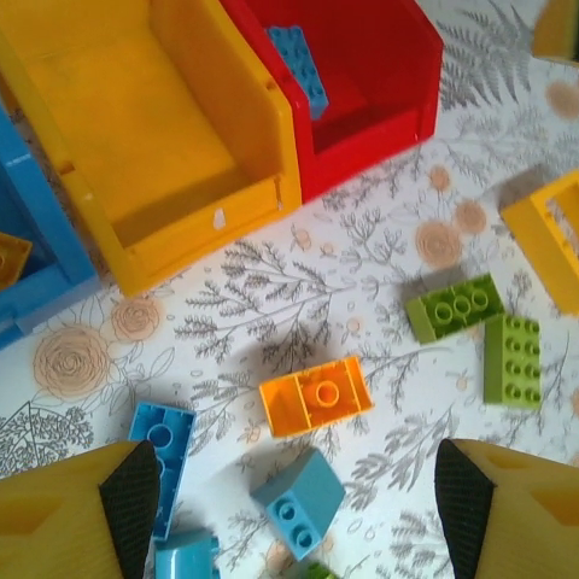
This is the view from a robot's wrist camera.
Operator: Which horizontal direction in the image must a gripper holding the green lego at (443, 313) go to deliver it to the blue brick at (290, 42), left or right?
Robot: Left.
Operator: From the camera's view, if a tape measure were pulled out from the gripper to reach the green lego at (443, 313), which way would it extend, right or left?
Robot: Right.
